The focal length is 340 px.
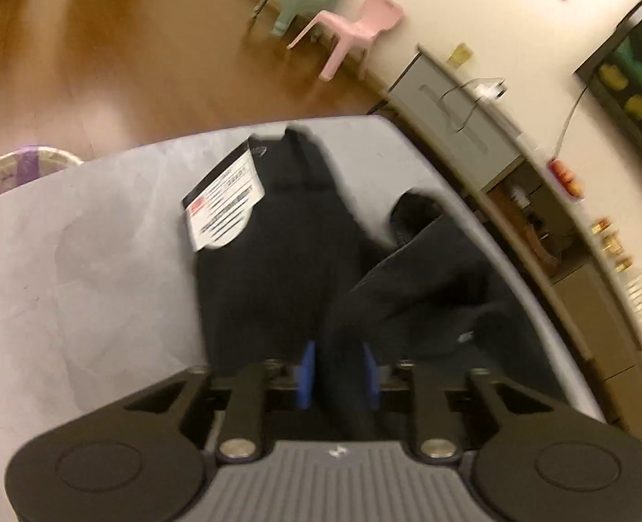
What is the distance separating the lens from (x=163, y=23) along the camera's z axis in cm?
130.9

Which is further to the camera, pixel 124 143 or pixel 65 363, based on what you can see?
pixel 124 143

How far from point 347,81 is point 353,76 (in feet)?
0.427

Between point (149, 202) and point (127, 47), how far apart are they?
1.446 meters

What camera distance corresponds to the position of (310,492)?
0.160 ft

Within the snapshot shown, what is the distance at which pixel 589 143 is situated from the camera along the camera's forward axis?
115.7 centimetres

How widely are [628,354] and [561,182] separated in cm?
86.0

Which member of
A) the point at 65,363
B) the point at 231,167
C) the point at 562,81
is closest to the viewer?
the point at 65,363

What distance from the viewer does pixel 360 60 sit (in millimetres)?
1818

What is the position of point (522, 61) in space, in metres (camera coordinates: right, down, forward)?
(0.971, -0.998, 1.238)

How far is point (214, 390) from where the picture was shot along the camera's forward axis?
8.2 centimetres

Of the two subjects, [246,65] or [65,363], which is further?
[246,65]

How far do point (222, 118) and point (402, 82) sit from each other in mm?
830

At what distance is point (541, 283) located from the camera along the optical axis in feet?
4.016

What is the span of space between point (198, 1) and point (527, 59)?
6.541 ft

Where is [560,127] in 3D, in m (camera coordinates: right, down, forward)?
(1.142, -0.659, 1.238)

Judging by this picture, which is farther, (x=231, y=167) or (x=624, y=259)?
(x=624, y=259)

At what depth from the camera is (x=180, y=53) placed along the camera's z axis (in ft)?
4.021

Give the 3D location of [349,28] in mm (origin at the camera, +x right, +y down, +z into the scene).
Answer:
(137, -1304, 1567)

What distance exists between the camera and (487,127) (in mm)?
1180

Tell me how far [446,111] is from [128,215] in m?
1.395

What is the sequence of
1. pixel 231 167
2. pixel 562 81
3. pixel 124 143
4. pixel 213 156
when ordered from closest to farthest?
pixel 231 167
pixel 213 156
pixel 124 143
pixel 562 81

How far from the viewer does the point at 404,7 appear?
1.517m
